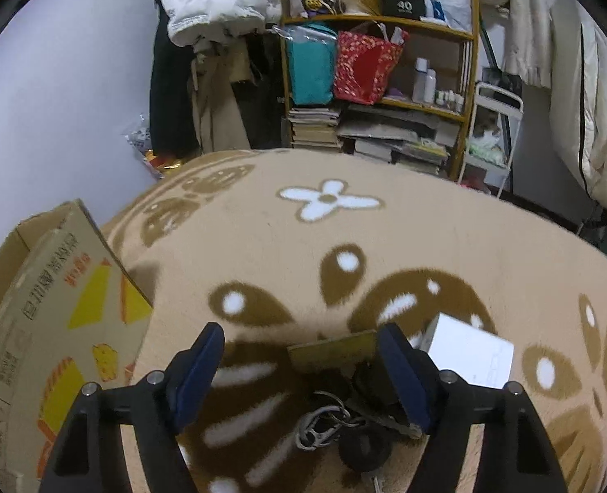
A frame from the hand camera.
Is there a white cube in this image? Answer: Yes
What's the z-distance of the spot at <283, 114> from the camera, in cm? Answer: Approximately 93.5cm
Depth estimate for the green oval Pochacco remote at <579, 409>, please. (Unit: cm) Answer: Not in view
